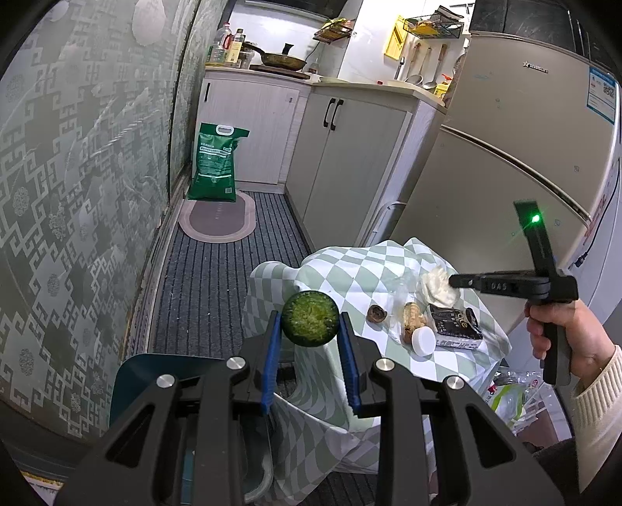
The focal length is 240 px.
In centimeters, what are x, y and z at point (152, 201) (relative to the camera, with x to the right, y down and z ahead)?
(-48.6, -17.8, 61.6)

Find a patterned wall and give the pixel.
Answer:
[77, 195]

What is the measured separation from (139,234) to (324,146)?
756 millimetres

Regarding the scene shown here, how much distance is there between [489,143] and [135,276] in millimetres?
863

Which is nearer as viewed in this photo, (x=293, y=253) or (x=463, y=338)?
(x=463, y=338)

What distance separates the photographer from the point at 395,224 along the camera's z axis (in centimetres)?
65.8

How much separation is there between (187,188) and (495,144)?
132.1 centimetres

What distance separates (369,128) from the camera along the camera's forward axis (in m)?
0.614

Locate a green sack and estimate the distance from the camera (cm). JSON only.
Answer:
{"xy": [215, 167], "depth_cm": 112.0}

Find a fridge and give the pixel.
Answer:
[524,163]

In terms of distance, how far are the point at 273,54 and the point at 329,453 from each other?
66.59 inches

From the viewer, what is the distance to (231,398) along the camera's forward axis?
0.201ft

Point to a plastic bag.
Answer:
(509, 397)

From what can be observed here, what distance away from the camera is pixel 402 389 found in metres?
0.063

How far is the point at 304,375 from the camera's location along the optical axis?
28.9 cm

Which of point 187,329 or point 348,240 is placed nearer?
point 187,329

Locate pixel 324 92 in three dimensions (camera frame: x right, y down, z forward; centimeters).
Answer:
(7.3, -77.2, 92.2)

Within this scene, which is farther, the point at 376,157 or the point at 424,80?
the point at 424,80

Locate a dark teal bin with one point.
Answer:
(155,373)

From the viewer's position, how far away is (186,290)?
2.362 feet

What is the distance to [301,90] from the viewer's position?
41.79 inches

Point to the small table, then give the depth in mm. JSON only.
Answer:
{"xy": [350, 272], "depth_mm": 279}

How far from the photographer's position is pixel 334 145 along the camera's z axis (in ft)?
2.714
